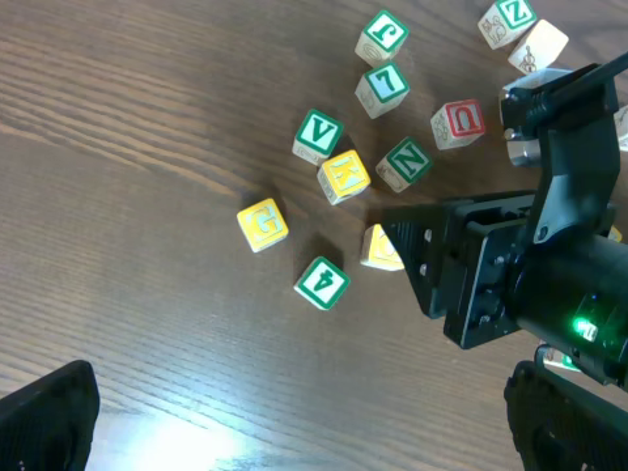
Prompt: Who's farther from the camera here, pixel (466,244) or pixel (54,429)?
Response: Pixel (466,244).

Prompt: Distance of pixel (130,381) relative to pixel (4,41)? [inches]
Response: Roughly 11.8 inches.

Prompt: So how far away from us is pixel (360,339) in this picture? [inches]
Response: Roughly 13.6 inches.

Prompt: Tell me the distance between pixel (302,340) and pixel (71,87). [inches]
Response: Roughly 11.2 inches.

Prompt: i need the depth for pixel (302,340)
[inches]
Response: Roughly 13.3 inches.

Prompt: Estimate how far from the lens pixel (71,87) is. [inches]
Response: Roughly 13.5 inches.

